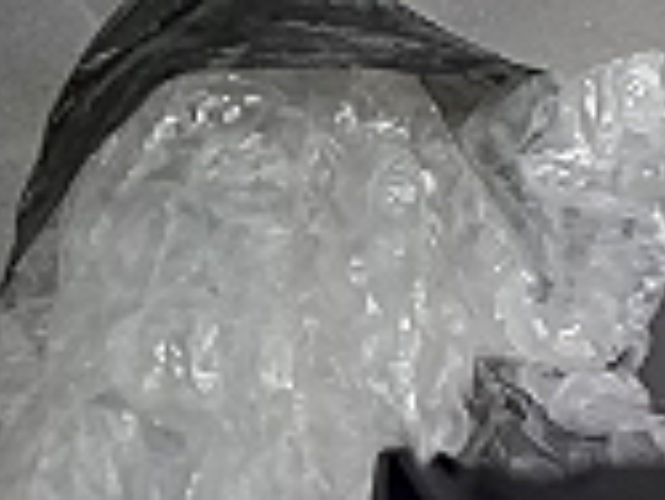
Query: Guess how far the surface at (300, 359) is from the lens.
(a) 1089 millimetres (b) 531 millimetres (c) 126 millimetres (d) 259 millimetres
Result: c
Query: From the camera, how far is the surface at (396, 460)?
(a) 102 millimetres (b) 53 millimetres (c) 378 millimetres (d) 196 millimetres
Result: a
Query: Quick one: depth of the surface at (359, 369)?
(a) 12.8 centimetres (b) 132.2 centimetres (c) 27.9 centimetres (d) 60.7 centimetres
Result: a
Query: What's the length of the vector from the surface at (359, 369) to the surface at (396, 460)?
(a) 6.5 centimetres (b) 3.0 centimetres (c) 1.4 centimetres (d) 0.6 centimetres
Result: b
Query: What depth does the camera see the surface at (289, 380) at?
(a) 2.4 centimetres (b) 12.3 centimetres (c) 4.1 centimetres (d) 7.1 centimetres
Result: b
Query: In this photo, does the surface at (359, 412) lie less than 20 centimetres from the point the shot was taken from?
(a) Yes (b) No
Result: a
